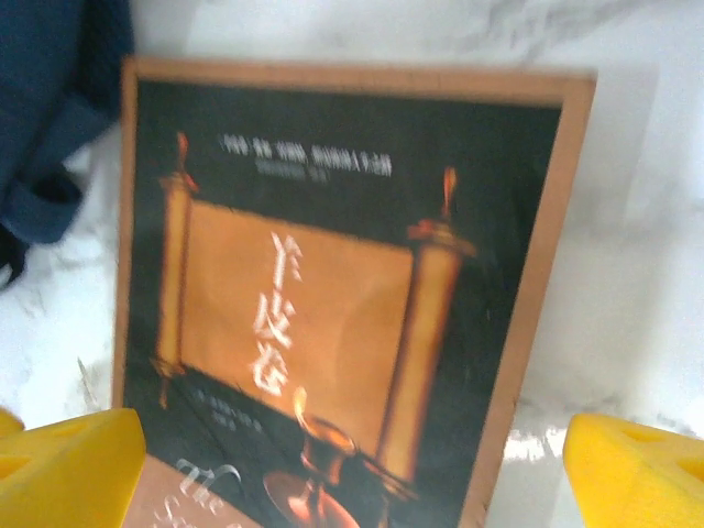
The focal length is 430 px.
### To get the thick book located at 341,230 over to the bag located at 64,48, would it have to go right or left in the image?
left

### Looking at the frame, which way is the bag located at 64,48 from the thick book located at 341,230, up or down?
up

